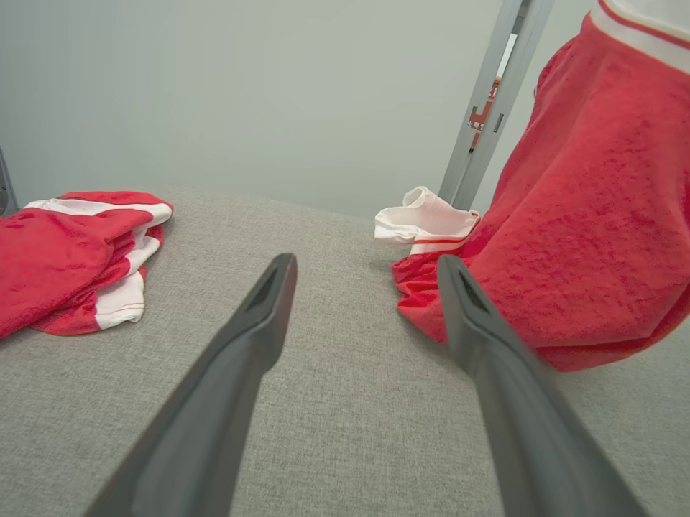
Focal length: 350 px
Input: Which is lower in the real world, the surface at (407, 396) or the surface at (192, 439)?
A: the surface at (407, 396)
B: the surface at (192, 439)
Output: A
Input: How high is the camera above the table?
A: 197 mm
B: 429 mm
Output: A
